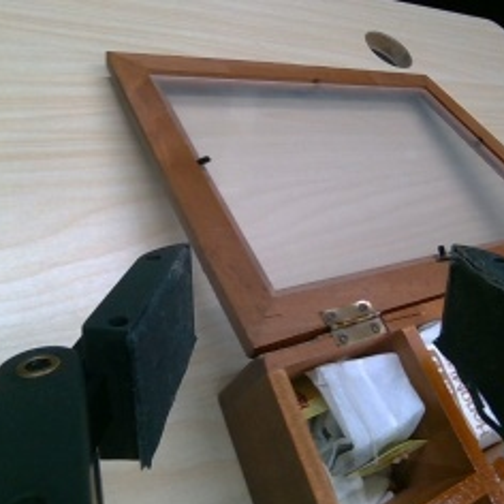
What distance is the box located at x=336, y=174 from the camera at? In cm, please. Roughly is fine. The depth is 30 cm.
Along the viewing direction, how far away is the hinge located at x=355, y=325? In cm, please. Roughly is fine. Somewhere near 18 cm.
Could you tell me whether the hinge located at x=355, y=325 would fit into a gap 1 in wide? yep
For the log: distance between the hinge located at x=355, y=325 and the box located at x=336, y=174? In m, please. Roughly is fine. Straight line: 0.15 m.
